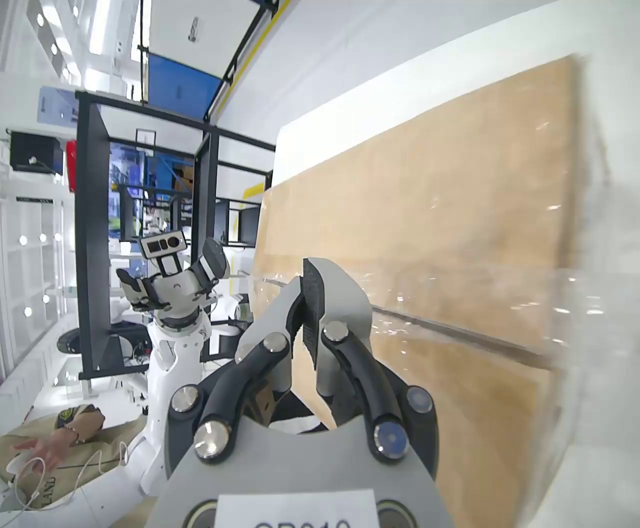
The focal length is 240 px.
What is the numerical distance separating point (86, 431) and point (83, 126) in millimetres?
903

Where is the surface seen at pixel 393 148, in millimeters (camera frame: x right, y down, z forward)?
(54, -76, 156)

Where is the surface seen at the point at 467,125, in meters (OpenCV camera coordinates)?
(0.082, -0.073, 0.120)

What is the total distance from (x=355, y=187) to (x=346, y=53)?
1.668m

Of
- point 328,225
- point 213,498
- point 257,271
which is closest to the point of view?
point 213,498

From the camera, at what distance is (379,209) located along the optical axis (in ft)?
0.537

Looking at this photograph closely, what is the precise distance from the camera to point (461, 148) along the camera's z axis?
0.123 meters

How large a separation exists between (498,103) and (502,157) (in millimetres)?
29

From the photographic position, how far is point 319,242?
0.217m

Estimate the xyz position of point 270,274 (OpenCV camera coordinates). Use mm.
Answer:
(-53, 14, 302)

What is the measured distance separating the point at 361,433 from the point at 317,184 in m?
0.199

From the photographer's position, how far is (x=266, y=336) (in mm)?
88

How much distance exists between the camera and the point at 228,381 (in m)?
0.071

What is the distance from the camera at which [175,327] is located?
1.230 ft

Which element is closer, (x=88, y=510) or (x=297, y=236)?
(x=297, y=236)

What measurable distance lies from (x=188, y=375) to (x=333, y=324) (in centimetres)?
46.2

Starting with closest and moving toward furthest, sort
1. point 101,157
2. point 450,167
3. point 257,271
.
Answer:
point 450,167
point 257,271
point 101,157

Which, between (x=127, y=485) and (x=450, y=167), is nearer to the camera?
(x=450, y=167)

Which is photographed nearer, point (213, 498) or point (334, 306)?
point (213, 498)

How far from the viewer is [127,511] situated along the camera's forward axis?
417 mm

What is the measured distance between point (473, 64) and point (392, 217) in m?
0.262

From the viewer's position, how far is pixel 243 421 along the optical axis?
2.60 inches

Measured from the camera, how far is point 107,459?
647 mm
